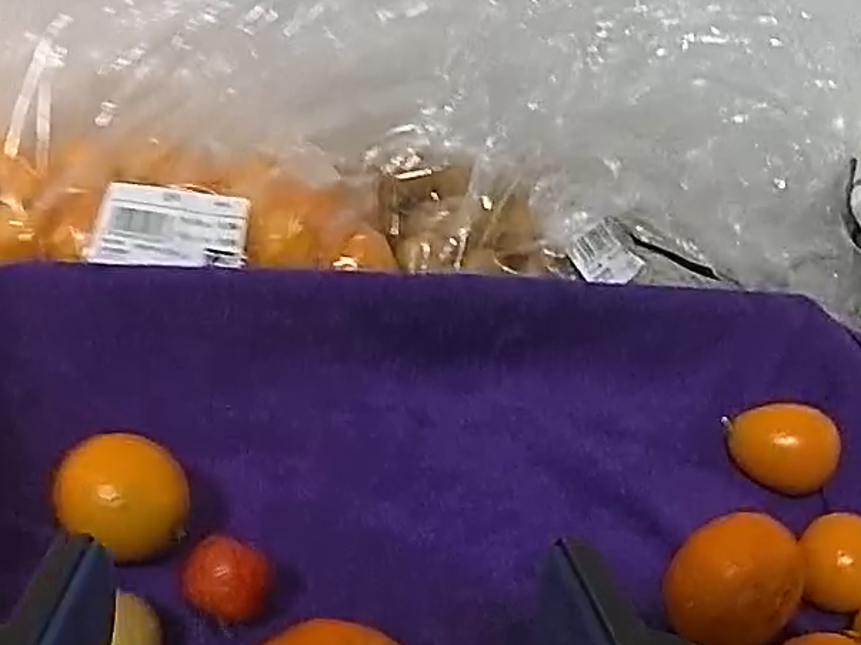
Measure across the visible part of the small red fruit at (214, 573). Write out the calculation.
Real span ≈ 2.2 cm
Edge pixels: (186, 557), (264, 602)
Span in the image = √((264 − 186)² + (602 − 557)²) = 90 px
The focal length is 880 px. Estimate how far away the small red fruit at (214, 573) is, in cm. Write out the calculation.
Depth = focal length × real span / span in the image = 880 × 2.2 / 90 = 21.5 cm
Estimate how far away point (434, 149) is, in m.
0.379
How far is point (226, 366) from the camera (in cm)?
28.3
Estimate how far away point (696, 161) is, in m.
0.410
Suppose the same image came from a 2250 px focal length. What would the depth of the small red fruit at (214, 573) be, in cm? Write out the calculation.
Depth = focal length × real span / span in the image = 2250 × 2.2 / 90 = 55.0 cm
